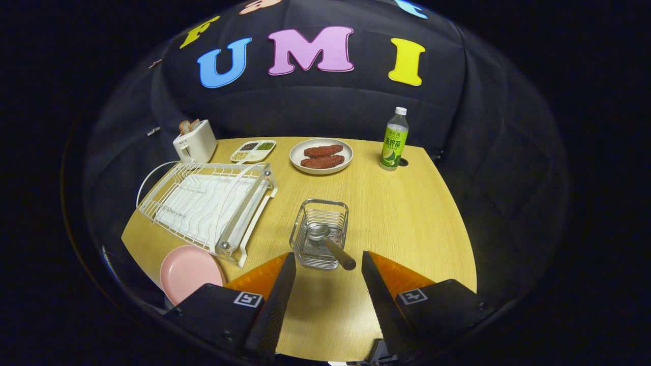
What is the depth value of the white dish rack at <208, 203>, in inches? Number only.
13.9
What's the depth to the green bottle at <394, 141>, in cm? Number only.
40.0
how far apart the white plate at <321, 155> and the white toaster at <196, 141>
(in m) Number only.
0.470
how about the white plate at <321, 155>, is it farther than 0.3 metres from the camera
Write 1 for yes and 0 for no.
1
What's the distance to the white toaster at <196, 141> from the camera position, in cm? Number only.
43.2
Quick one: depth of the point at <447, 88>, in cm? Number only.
48.8
